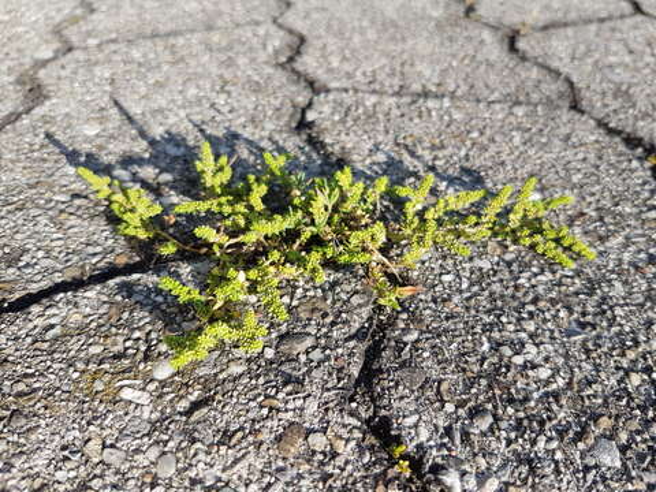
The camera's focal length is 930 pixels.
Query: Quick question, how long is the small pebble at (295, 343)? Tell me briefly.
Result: Around 1.4 cm, longest side.
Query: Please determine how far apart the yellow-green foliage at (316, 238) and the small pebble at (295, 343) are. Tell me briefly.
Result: Around 5.0 cm, point to point.
